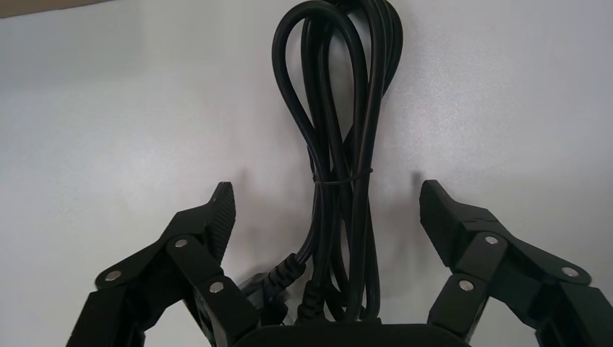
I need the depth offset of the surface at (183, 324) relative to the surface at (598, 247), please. Looks like 0.032 m.
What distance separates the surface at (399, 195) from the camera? Close to 0.172 m.
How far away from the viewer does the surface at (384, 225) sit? Looks like 0.175 m.
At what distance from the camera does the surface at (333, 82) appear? 0.157 m from the camera.
